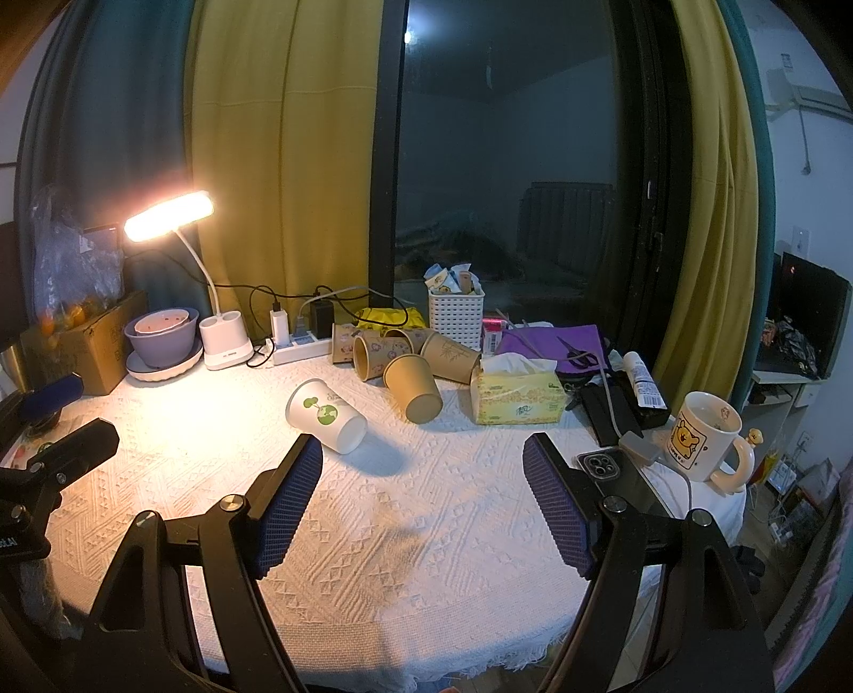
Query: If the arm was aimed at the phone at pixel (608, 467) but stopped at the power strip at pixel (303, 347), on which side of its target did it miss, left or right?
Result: left
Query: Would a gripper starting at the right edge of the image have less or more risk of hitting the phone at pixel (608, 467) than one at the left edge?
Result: more
